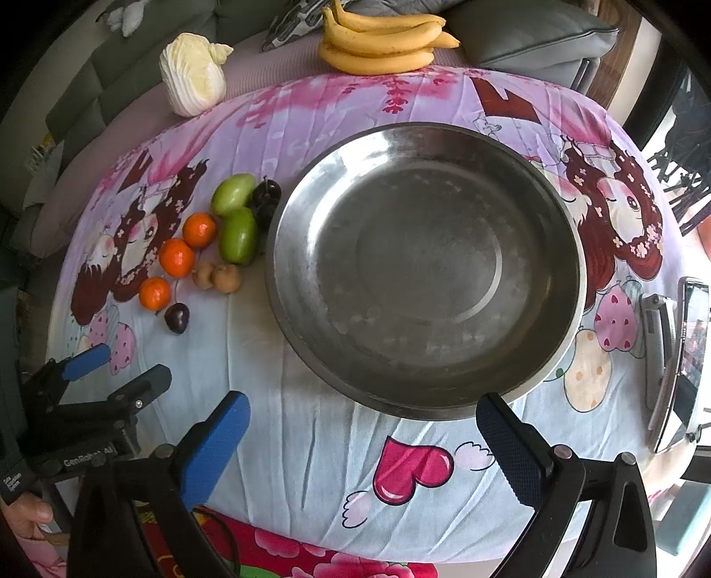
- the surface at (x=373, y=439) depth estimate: 7 in
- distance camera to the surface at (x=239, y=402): 4 in
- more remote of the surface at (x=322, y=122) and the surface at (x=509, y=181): the surface at (x=322, y=122)
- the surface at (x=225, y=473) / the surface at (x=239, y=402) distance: 6 in
